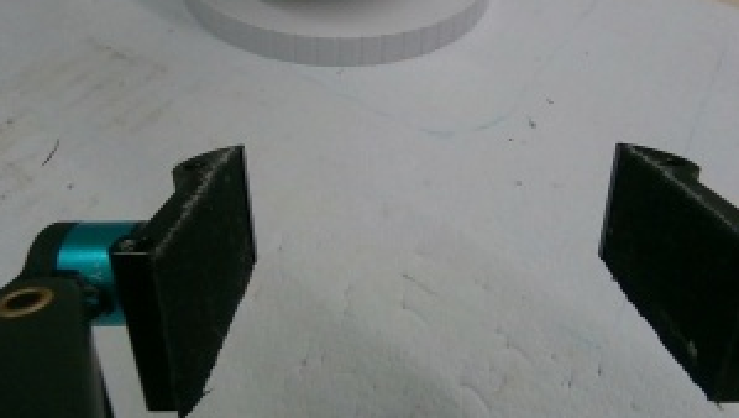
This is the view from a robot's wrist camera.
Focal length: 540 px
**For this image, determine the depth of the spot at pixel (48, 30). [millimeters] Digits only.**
257

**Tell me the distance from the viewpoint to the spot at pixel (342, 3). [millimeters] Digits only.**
258

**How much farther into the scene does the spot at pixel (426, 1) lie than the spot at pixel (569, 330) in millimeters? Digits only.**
99

